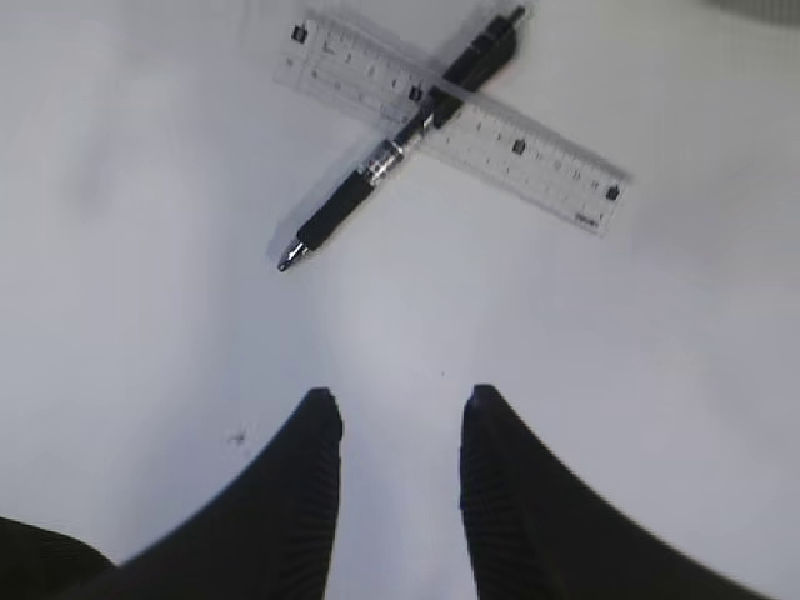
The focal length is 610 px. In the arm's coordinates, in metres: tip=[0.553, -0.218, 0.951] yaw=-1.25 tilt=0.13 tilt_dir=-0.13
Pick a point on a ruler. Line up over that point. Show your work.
Ruler: pixel (525, 150)
Spot straight below the gripper: (368, 226)
Offset right in the image ≈ 0.069 m
Offset up in the image ≈ 0.033 m
Image right, in the arm's axes = (cos(yaw), sin(yaw)) = (cos(-1.25), sin(-1.25)) = (0.315, -0.949)
Image up, in the arm's axes = (-sin(yaw), cos(yaw)) = (0.949, 0.315)
Move = offset right * image right + offset up * image up = 0.069 * (0.315, -0.949) + 0.033 * (0.949, 0.315) = (0.053, -0.055) m
Goal = tip + move = (0.553, -0.218) + (0.053, -0.055) = (0.606, -0.273) m
Distance to move = sqrt(0.053^2 + (-0.055)^2) = 0.076 m
Already lined up (within 0.02 m)? 0.076 >= 0.02, so no
